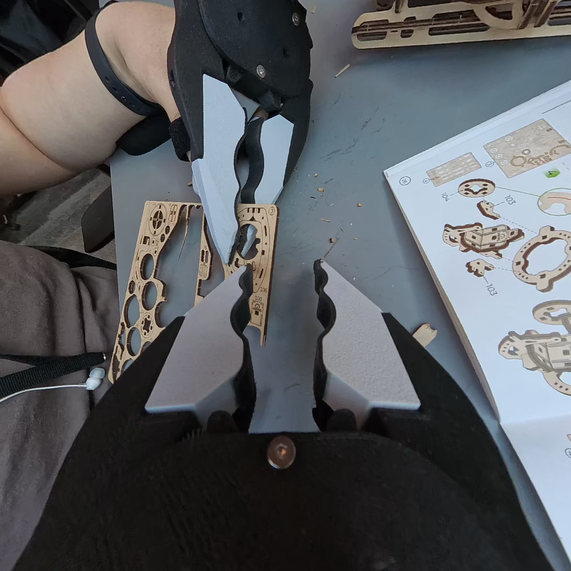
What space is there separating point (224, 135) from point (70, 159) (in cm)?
27.4

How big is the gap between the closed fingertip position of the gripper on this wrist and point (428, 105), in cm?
13.9

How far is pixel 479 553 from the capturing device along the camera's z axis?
0.125ft

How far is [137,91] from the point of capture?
20.1 cm

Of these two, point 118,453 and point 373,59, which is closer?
point 118,453

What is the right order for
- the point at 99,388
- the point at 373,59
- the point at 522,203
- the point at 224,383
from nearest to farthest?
the point at 224,383 < the point at 522,203 < the point at 373,59 < the point at 99,388

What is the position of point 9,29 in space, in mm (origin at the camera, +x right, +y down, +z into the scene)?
(-839, -779, 728)

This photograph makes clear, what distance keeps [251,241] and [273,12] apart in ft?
0.418

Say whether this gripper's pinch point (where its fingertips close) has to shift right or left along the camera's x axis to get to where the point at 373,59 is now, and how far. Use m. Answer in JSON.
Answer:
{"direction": "right", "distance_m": 0.066}

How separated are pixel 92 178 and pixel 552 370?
230.8cm

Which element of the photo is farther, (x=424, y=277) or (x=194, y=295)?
(x=194, y=295)

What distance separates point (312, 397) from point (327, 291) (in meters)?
0.086

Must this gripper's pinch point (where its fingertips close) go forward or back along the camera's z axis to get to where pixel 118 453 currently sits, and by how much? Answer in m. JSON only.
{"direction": "back", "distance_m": 0.100}

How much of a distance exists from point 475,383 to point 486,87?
171mm

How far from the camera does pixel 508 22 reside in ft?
0.407

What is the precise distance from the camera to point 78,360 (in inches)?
9.00

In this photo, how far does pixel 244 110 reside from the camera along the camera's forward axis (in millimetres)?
140

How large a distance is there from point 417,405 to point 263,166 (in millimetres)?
152

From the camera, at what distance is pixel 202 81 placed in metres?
0.124

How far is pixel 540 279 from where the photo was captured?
10.8cm

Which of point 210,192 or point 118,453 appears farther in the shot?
point 210,192

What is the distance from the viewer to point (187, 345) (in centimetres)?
8.0

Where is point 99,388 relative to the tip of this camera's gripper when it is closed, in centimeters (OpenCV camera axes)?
(-18.8, 11.8, 9.2)

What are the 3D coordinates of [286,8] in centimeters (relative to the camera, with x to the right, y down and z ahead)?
(0.1, -16.1, 13.9)

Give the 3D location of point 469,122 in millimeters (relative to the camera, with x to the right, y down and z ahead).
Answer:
(110, -97, 143)

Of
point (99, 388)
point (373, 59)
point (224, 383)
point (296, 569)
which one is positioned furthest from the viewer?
point (99, 388)

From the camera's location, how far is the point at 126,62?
0.563 feet
